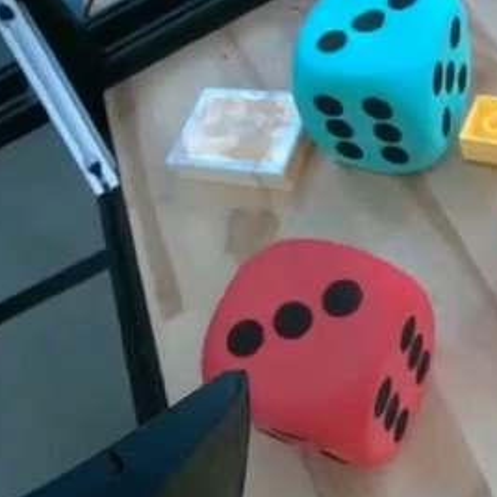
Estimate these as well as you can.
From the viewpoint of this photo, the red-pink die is 237 mm away.
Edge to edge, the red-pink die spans 103 mm.
